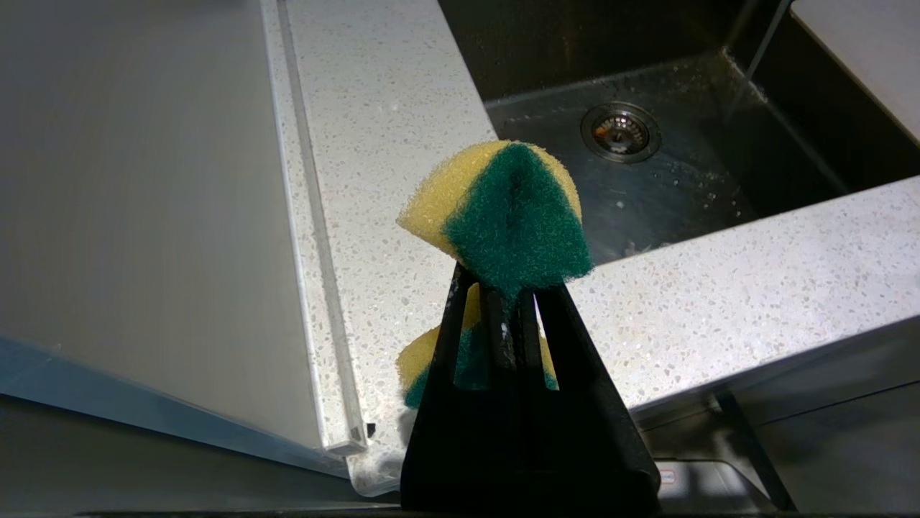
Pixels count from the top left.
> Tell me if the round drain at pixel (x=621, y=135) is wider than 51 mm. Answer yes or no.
Yes.
